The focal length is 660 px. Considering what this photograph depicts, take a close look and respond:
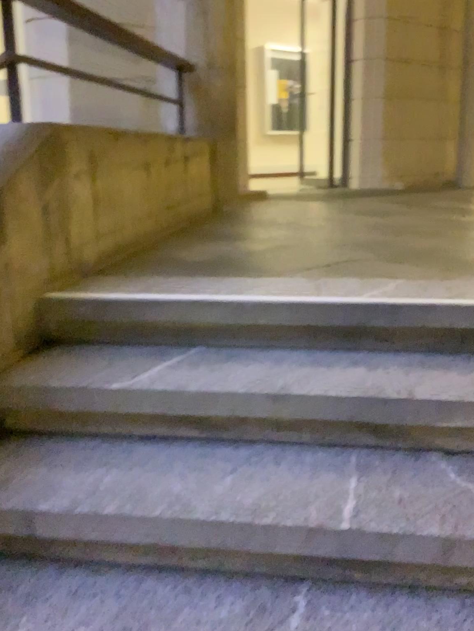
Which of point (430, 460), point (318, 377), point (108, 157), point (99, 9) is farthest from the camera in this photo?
point (99, 9)

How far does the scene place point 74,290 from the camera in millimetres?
2141

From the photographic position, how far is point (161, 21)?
166 inches

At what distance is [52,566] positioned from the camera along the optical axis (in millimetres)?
1479

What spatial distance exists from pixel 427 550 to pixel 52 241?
1.44 meters

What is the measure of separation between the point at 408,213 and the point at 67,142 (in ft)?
7.85

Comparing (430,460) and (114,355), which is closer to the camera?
(430,460)

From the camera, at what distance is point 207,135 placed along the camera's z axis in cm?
437

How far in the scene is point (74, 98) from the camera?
445cm

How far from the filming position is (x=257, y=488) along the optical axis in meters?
1.47

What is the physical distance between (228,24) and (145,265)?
8.23 feet

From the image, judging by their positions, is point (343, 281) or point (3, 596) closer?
point (3, 596)

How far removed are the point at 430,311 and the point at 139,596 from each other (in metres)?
1.05

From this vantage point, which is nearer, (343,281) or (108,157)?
(343,281)

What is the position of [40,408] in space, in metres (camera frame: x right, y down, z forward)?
(-0.52, 0.24, 1.77)

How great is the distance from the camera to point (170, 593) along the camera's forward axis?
1.37m

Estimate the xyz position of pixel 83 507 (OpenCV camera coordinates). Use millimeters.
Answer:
(-328, 410, 1447)

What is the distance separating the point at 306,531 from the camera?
135 centimetres

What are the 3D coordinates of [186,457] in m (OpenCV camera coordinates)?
(-0.12, 0.34, 1.63)

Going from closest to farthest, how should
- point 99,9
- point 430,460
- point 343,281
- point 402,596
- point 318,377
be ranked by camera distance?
1. point 402,596
2. point 430,460
3. point 318,377
4. point 343,281
5. point 99,9

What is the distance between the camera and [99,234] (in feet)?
8.27

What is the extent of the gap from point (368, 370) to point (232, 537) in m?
0.59

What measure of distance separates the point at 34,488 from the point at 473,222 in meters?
2.80
